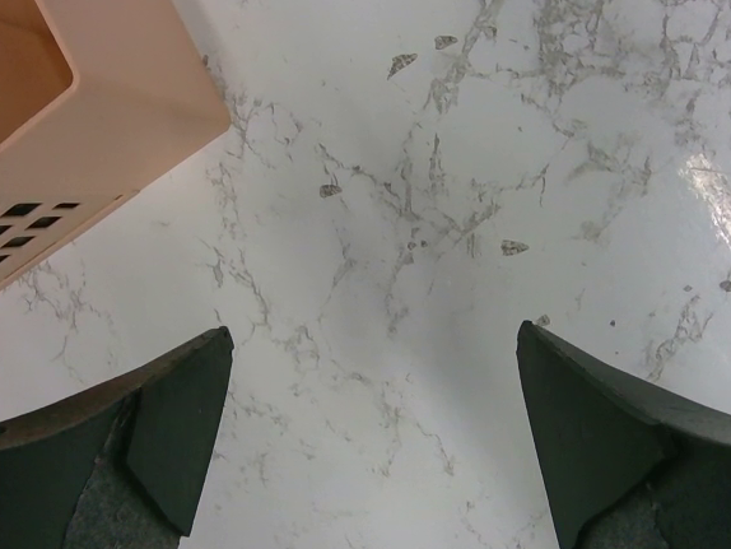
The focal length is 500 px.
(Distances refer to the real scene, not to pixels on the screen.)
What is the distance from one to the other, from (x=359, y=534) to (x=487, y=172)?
0.614 feet

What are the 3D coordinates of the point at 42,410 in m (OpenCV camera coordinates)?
(-0.057, 0.024, 0.088)

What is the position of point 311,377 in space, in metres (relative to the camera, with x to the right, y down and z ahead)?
(-0.026, 0.051, 0.246)

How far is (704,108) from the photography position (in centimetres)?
18.2

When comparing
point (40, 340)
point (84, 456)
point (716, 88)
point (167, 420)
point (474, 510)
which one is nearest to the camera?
point (84, 456)

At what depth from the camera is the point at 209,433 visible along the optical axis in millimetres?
129

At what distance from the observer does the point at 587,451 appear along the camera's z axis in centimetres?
9.8

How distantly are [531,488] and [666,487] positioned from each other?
167 millimetres

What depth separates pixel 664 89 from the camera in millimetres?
186

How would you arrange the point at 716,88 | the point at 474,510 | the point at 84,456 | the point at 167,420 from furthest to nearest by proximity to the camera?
the point at 474,510 > the point at 716,88 > the point at 167,420 > the point at 84,456

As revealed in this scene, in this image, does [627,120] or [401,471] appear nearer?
[627,120]

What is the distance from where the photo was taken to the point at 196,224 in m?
0.252

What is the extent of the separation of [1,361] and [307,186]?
0.227 metres

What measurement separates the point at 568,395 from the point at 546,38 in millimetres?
151

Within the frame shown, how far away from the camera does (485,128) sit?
0.206 meters

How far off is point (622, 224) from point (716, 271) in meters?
0.039

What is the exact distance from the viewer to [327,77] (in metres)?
0.222

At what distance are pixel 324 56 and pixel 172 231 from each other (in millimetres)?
115

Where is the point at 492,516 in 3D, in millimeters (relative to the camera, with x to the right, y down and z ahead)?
(59, 113, 229)

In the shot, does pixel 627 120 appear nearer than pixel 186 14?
Yes

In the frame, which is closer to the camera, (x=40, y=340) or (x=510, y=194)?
(x=510, y=194)

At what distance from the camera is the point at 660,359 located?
19.9cm

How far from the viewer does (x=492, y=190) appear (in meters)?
0.209
